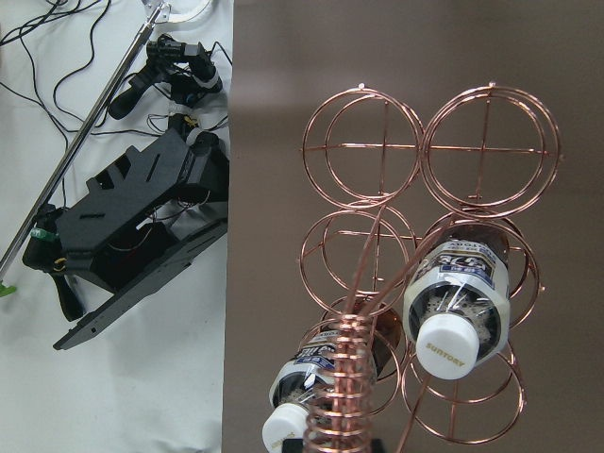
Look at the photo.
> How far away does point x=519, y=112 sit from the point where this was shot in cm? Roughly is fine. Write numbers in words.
fifty-five centimetres
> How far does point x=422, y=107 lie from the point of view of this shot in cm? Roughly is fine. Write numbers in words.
fifty-eight centimetres
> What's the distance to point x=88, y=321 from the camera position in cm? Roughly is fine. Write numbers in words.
seventy-one centimetres
